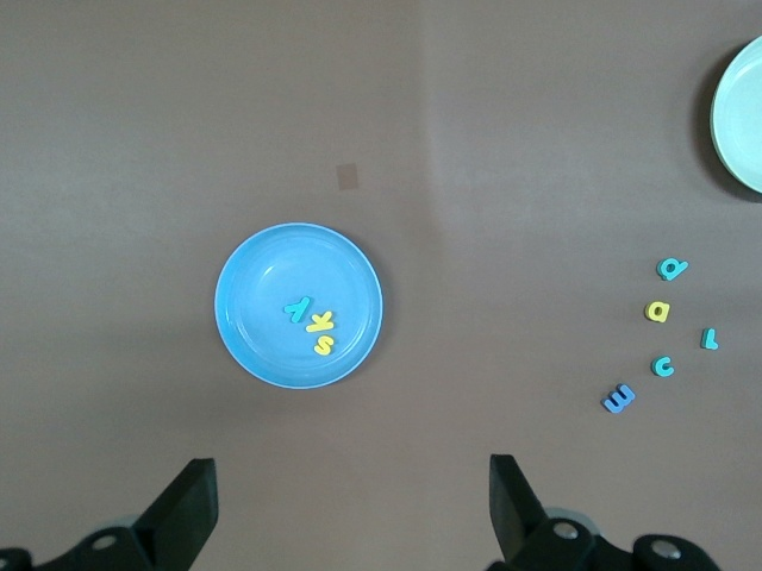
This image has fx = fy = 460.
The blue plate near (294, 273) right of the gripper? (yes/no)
no
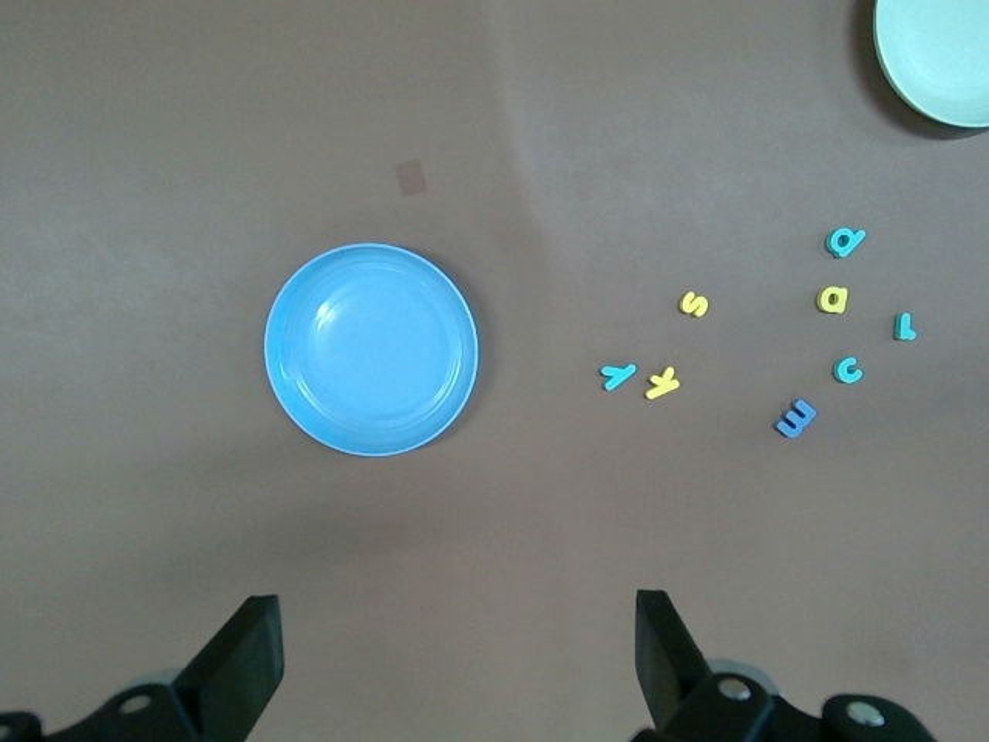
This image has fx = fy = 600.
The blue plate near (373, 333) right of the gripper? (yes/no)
no
